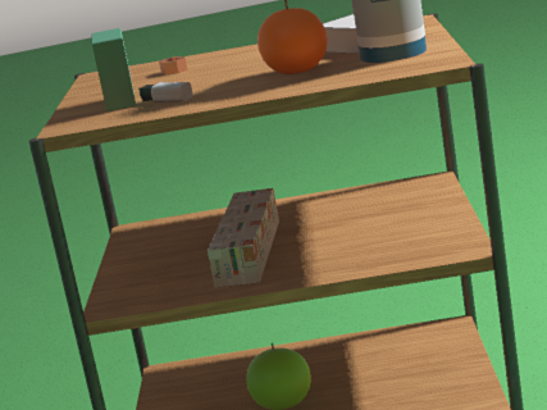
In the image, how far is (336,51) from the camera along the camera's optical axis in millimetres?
1283

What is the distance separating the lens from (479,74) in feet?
3.66

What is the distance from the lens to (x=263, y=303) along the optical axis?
1.19 m

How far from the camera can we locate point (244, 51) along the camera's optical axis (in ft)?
4.52

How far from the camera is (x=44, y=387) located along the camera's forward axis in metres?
2.01

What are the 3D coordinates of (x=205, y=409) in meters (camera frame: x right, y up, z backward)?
(-0.077, -0.231, -1.388)

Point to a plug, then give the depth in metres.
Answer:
(167,92), 1.183 metres

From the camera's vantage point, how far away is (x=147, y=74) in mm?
1345

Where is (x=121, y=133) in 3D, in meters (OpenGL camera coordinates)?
(-0.140, 0.065, -1.134)

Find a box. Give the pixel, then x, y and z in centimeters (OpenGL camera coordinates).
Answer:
(244,238), at (-2.9, -3.4, -122.0)

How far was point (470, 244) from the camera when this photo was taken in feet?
3.99

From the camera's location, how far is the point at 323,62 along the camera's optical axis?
1250mm
